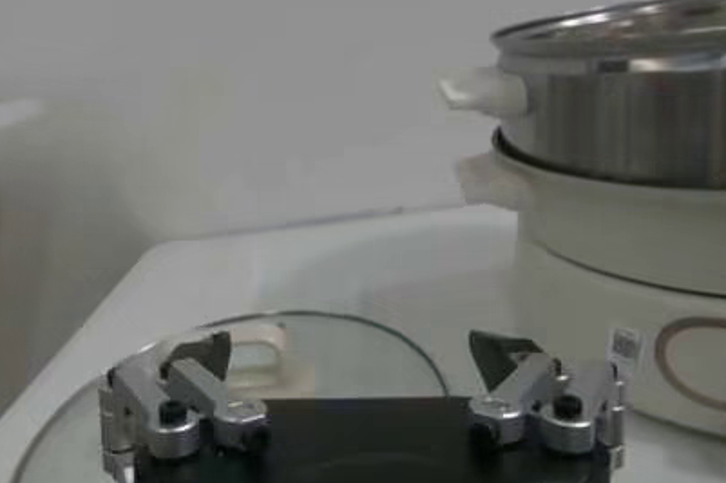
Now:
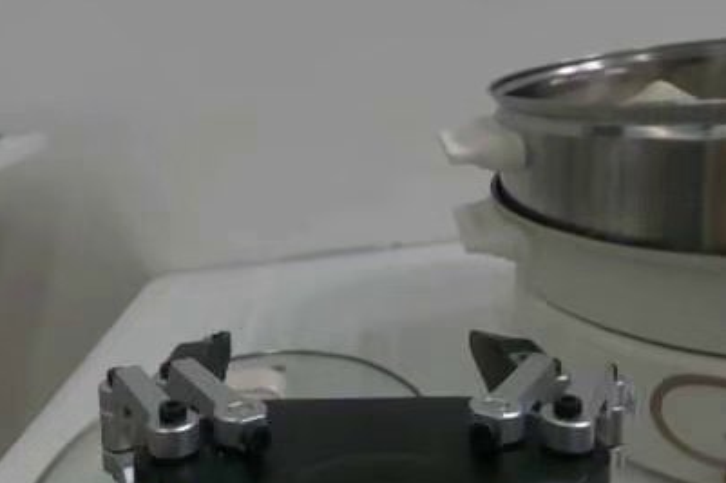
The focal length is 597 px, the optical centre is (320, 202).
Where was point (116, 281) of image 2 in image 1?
[115, 249]
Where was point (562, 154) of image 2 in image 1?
[565, 95]
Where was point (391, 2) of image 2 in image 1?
out of view
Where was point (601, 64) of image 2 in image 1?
[606, 16]
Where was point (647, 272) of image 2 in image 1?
[652, 212]
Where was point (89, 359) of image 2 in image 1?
[85, 327]
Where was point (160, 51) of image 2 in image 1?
[155, 14]
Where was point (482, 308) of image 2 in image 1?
[485, 270]
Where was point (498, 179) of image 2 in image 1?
[500, 132]
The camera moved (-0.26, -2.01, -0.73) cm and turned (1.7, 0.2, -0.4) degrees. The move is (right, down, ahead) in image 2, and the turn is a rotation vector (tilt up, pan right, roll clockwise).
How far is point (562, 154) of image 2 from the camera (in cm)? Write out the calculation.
Same point in image 1: (565, 95)
Lens distortion: small
With the camera's turn undone = (565, 95) rotated by (-1.7, -0.2, 0.4) degrees = (562, 115)
Disparity in y = 115 - 154 = -39 px
Pixels from centre = 115 - 202 = -87 px
Depth = (focal length * move down - pixels from centre * move ahead) / disparity = (597 * (-2.01) - (-87) * (-0.73)) / (-39) = (-1199.97 - 63.51) / (-39) = -1263.48 / (-39) = 32.4 cm
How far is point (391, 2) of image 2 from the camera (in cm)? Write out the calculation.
Same point in image 1: out of view, so can't triangulate
Estimated depth: about 66.8 cm
